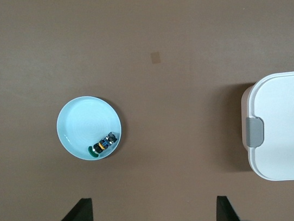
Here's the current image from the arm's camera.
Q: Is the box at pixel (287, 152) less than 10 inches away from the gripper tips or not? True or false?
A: False.
